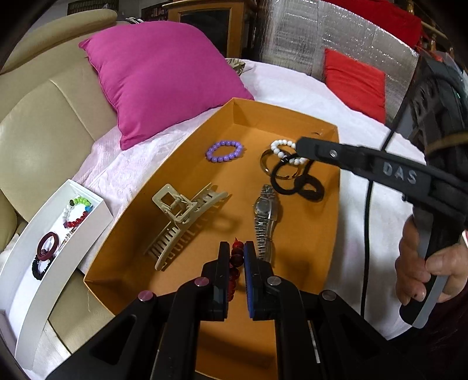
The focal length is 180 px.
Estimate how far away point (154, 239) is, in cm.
19.1
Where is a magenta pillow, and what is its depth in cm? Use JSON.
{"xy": [164, 79], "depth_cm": 27.7}
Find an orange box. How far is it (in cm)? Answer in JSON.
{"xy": [205, 129], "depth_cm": 25.2}
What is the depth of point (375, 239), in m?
0.200
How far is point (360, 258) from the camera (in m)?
0.187
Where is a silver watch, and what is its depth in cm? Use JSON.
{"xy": [265, 216], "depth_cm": 21.1}
